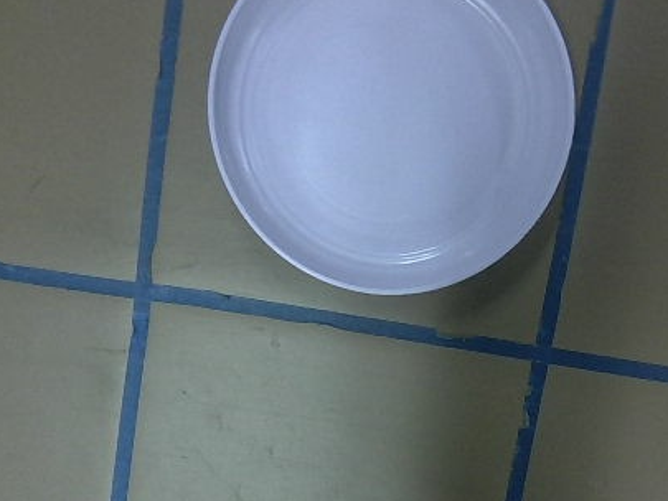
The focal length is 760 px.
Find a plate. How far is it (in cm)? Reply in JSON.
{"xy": [395, 103], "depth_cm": 43.9}
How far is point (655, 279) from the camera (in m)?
0.454
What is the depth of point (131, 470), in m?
0.475
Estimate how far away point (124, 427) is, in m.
0.471
